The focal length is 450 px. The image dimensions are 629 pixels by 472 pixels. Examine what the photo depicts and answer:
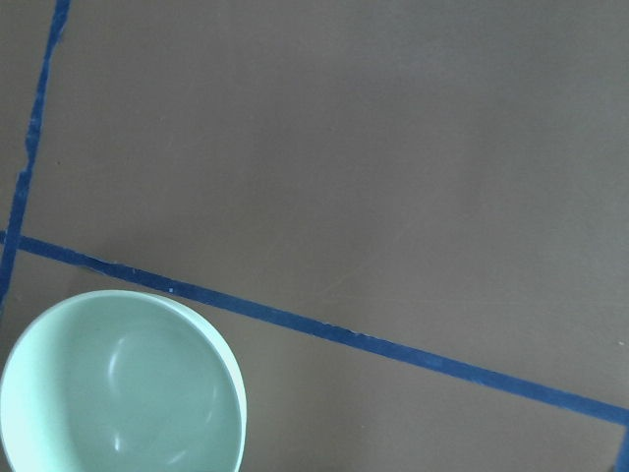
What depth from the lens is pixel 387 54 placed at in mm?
267

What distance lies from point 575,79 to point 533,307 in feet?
0.43

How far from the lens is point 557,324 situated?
0.866ft

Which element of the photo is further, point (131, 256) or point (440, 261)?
point (131, 256)

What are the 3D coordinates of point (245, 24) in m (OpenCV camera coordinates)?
(-0.043, -0.128, 0.276)

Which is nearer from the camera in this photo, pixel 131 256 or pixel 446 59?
pixel 446 59

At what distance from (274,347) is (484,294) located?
0.428 ft

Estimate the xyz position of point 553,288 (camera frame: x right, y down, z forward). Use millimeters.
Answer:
(138, 31, 263)

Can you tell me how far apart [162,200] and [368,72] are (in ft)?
0.49

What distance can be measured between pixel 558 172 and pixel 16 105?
13.34 inches

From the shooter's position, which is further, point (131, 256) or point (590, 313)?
point (131, 256)

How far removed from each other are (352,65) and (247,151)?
3.20 inches

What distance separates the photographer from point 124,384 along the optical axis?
28.7cm

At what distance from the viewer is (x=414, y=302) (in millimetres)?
272

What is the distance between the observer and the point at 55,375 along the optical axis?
0.27 m

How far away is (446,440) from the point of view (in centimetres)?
27.4

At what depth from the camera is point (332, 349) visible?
279 millimetres

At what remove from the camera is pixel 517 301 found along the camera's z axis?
26.6cm

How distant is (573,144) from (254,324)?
21.6 centimetres

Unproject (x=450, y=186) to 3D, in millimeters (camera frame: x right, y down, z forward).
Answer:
(79, -28, 267)

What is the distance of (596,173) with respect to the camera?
0.26 m
